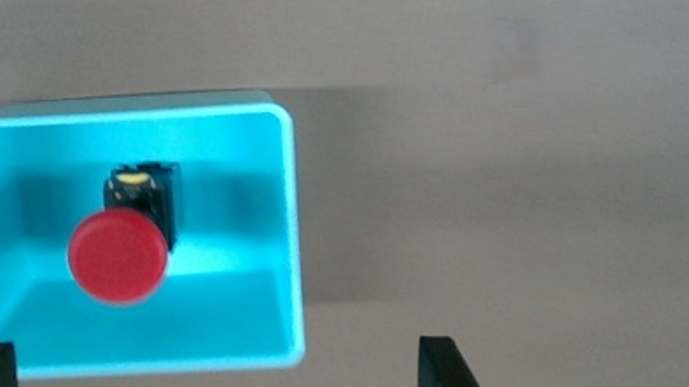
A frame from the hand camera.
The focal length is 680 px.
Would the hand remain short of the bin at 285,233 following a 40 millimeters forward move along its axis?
Yes.
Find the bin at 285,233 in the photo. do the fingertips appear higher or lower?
Lower.
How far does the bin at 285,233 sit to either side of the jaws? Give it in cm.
Right by 1.9 centimeters.
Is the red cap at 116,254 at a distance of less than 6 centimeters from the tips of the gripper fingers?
No.
